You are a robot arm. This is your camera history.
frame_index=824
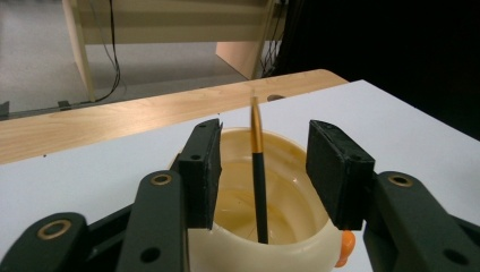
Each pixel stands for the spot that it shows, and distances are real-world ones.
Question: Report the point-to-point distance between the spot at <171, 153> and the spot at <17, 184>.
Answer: around 0.132 meters

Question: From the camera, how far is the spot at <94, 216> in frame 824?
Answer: around 0.198 meters

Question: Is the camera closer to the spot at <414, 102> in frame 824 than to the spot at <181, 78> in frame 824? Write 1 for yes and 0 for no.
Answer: 1

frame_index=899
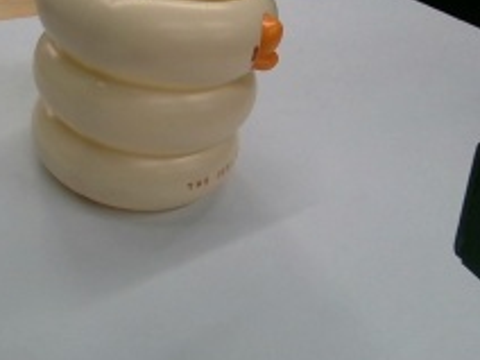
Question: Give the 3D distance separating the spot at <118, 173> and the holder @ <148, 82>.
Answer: around 0.044 meters

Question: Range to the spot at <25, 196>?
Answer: around 0.213 meters

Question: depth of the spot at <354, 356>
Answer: around 0.201 meters

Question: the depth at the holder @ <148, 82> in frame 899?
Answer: around 0.178 meters

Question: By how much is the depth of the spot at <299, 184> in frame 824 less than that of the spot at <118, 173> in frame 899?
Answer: 0.034 meters

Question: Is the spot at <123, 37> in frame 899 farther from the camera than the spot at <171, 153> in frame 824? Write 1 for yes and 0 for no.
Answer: 0

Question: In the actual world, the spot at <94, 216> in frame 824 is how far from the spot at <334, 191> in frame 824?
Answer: around 0.195 meters

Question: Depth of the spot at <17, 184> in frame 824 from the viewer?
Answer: around 0.207 meters

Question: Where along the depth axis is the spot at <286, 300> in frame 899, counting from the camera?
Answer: around 0.212 meters

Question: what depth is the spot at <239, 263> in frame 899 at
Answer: around 0.220 meters

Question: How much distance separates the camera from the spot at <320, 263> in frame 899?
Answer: around 0.234 meters

